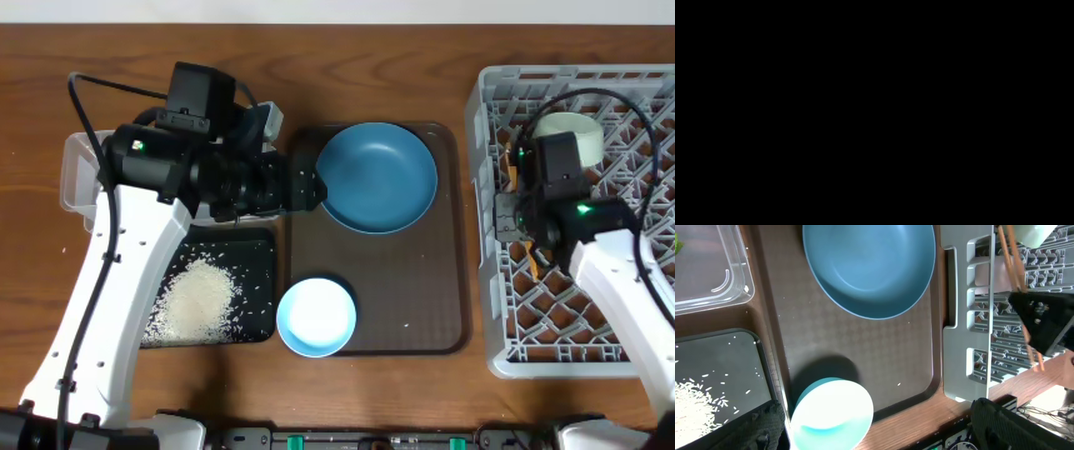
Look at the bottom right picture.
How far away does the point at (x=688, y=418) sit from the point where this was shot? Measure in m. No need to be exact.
0.25
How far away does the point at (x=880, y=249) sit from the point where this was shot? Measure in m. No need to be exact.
0.33
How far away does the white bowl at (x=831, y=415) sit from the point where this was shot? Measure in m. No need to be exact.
0.33
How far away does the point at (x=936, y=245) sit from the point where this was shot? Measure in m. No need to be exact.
0.38
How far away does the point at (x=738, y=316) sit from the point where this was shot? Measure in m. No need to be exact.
0.25
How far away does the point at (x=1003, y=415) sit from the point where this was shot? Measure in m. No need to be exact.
0.07
